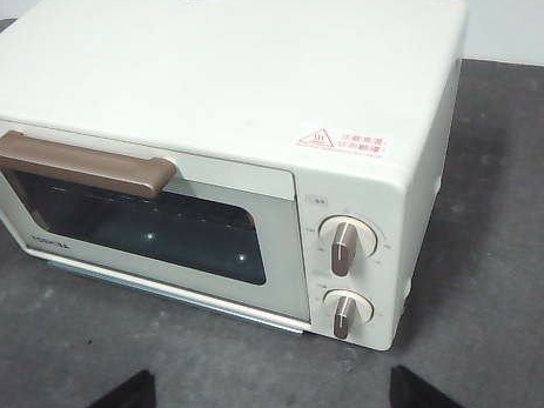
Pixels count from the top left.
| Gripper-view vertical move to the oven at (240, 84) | up |
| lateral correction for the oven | left |
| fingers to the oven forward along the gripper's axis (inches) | 10 |
